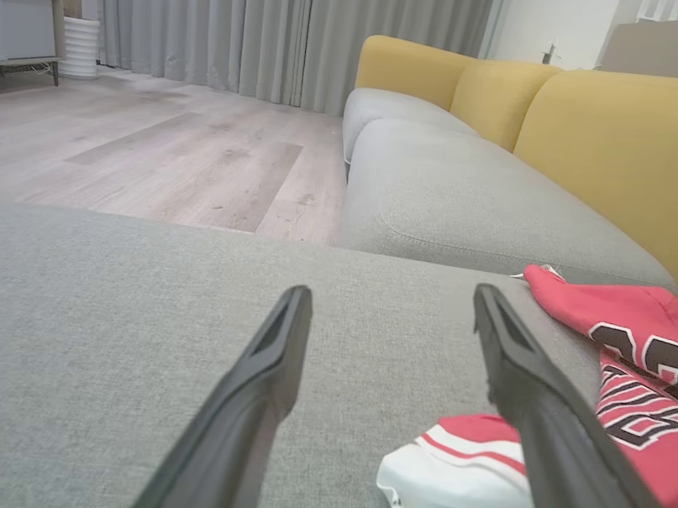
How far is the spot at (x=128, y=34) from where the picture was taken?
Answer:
346 centimeters
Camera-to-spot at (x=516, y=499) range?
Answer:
16 centimeters
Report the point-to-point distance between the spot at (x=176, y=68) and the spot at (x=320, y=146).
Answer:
191 centimeters
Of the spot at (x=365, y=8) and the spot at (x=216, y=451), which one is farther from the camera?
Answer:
the spot at (x=365, y=8)
